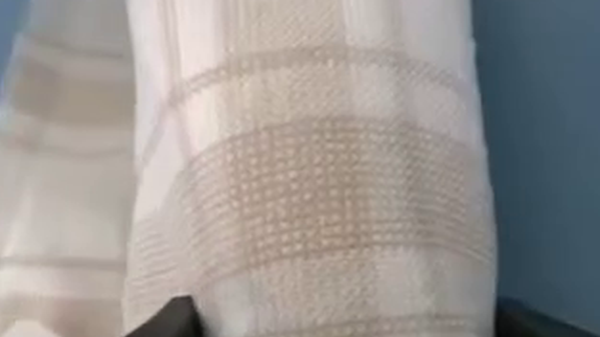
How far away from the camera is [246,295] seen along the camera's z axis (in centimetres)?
9.2

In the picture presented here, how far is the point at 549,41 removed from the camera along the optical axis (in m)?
0.167

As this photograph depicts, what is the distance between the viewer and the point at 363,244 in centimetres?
9.2

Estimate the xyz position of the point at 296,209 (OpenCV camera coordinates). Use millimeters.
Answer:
(-1, 6, 95)

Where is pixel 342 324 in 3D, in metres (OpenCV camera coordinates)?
(0.006, 0.022, 0.088)

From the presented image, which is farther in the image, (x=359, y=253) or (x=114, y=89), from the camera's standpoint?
(x=114, y=89)

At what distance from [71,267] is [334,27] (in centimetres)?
11.8

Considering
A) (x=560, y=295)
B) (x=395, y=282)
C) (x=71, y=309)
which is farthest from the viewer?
(x=71, y=309)

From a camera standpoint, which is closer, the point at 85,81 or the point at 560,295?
the point at 560,295

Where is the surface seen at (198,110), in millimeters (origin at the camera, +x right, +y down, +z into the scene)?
(-17, -10, 106)

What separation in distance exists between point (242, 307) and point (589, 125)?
102mm

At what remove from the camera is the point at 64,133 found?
0.690 ft

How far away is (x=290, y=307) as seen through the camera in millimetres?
89

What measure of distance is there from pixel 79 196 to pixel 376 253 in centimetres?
13.1

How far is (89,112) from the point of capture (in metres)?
0.211

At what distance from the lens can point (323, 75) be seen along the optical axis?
0.103 metres

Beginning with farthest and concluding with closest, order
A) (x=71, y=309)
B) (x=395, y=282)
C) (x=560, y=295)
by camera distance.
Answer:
(x=71, y=309), (x=560, y=295), (x=395, y=282)

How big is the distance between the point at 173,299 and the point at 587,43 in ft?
0.405

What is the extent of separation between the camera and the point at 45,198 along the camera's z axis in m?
0.199

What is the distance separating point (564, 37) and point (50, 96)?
16.5cm

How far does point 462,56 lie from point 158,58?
55 millimetres

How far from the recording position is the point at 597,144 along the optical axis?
0.483ft

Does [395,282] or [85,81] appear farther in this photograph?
[85,81]
